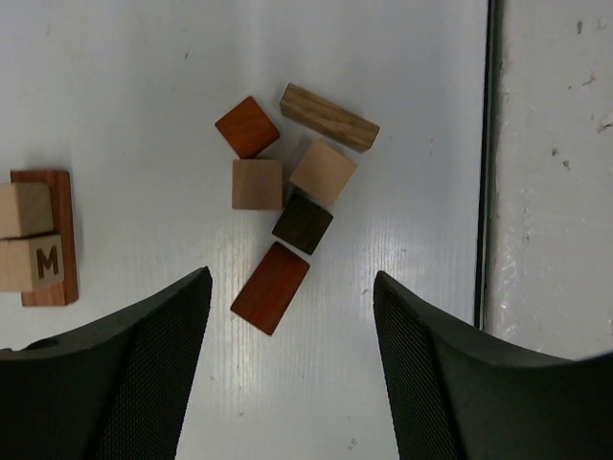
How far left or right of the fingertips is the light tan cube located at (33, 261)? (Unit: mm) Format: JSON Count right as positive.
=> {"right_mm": -152}
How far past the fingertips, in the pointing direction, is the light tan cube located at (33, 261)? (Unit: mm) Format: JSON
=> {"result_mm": 40}
